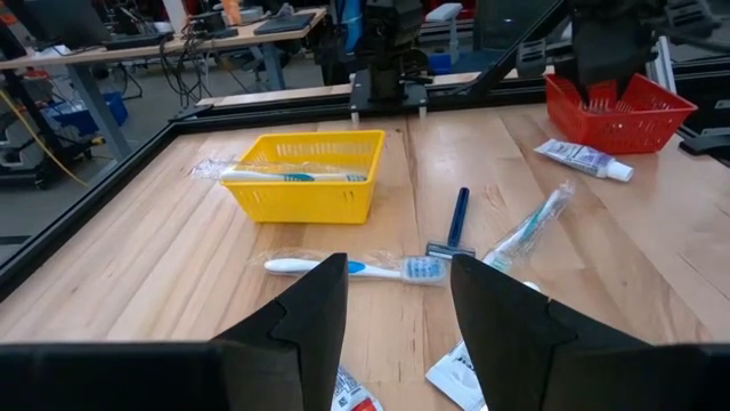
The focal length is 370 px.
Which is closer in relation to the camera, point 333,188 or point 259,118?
point 333,188

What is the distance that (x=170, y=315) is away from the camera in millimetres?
300

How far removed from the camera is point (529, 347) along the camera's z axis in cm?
6.4

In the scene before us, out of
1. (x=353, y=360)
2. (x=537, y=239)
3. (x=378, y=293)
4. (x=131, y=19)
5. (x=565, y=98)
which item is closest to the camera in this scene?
(x=353, y=360)

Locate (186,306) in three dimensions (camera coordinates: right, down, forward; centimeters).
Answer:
(-15.1, 8.1, 30.6)

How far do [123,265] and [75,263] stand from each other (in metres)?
0.06

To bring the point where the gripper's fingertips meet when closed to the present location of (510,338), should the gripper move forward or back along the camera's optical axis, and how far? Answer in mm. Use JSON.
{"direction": "back", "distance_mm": 38}

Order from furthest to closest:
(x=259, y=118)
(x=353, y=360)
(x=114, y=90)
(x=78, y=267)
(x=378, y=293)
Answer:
(x=114, y=90)
(x=259, y=118)
(x=78, y=267)
(x=378, y=293)
(x=353, y=360)

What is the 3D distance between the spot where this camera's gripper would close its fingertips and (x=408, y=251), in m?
0.23

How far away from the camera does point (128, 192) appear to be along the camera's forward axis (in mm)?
479

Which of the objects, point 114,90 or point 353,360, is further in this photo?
point 114,90

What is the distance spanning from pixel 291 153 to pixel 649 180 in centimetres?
39.3

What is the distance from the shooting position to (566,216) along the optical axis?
0.35 meters

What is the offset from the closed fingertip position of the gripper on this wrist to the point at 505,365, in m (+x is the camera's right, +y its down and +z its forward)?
(0.018, 0.012, -0.036)

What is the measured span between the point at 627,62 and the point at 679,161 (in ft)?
0.46

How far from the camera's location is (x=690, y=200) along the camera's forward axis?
0.35 metres

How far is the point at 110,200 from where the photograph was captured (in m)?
0.47

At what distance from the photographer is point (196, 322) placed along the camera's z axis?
0.29 metres

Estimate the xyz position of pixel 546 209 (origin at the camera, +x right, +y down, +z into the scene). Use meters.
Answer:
(0.172, 0.001, 0.354)

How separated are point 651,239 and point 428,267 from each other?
19.7 cm

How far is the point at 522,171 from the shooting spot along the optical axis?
16.49 inches

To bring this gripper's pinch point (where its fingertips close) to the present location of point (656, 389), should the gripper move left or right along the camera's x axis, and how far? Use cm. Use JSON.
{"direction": "right", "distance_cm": 2.1}

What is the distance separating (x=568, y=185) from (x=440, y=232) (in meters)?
0.16

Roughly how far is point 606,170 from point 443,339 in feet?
0.88

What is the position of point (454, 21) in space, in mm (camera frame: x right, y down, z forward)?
(481, -1044, 2043)

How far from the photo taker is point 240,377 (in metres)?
0.04
